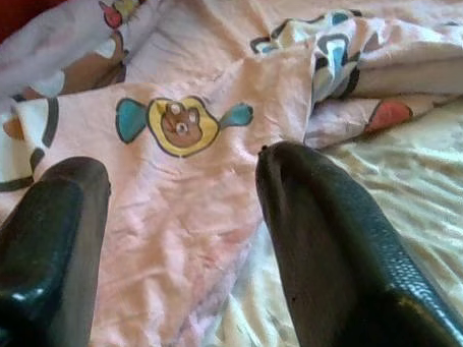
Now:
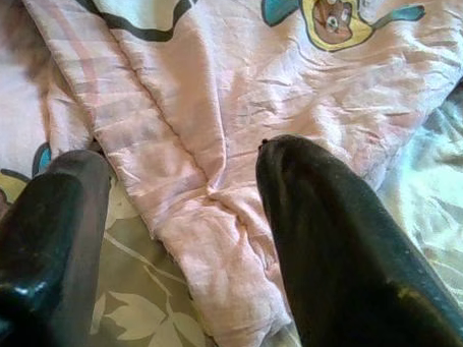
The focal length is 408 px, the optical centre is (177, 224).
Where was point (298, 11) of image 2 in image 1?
[146, 129]
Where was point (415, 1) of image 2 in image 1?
[249, 98]
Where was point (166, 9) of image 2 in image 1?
[24, 157]
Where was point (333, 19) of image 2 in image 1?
[182, 125]
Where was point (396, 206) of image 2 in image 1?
[248, 298]
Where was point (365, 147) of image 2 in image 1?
[203, 272]
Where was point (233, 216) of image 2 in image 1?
out of view
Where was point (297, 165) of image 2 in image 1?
on the gripper
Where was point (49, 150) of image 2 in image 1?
out of view
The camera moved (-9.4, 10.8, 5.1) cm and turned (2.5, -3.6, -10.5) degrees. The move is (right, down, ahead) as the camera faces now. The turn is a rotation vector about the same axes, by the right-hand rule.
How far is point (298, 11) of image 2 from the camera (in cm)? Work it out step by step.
Match in image 1: (146, 129)
Lens distortion: small
Without the rotation = (146, 129) rotated by (-2.5, 3.6, 10.5) degrees = (188, 146)
Shift in y = 146 - 11 = 135 px
Pixels from centre = 146 - 224 = -78 px
Depth = (focal length × move down - pixels from centre × move ahead) / shift = (408 × 10.8 - (-78) × 5.1) / 135 = (4406.4 - (-397.8)) / 135 = 4804.2 / 135 = 35.6 cm
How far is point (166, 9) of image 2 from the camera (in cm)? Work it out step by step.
Match in image 1: (24, 157)
Lens distortion: small
Without the rotation = (24, 157) rotated by (-2.5, 3.6, 10.5) degrees = (66, 153)
Shift in y = 153 - 9 = 144 px
Pixels from centre = 153 - 224 = -71 px
Depth = (focal length × move down - pixels from centre × move ahead) / shift = (408 × 10.8 - (-71) × 5.1) / 144 = (4406.4 - (-362.1)) / 144 = 4768.5 / 144 = 33.1 cm
